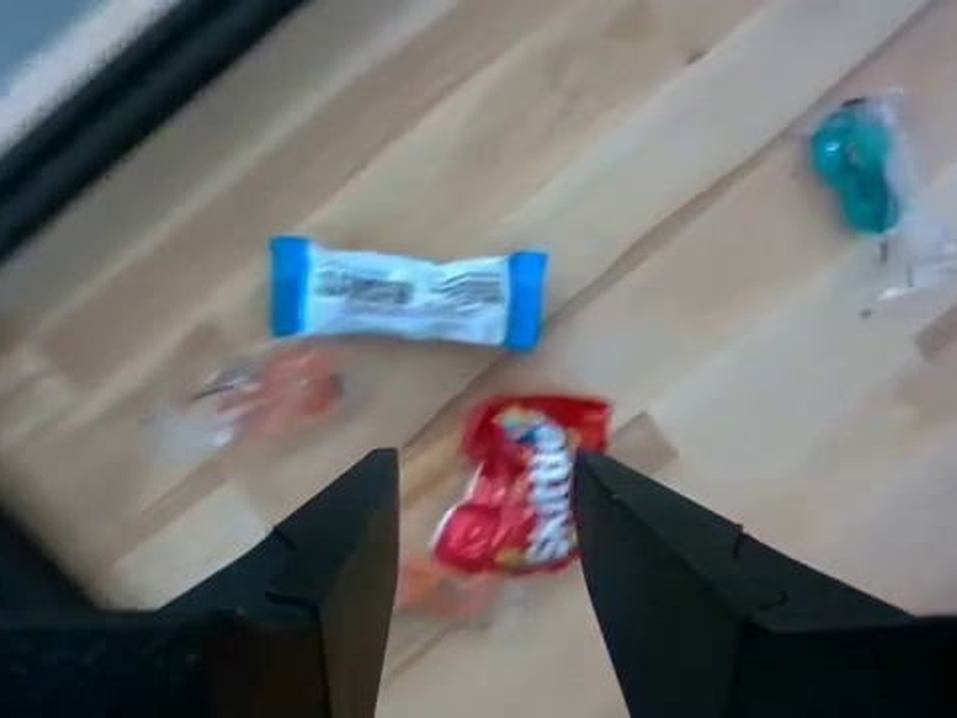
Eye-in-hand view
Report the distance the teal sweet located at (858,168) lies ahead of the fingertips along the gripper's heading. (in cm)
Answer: 13.8cm
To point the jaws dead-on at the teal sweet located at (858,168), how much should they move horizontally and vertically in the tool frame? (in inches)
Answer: Right 5.5in, then up 1.7in
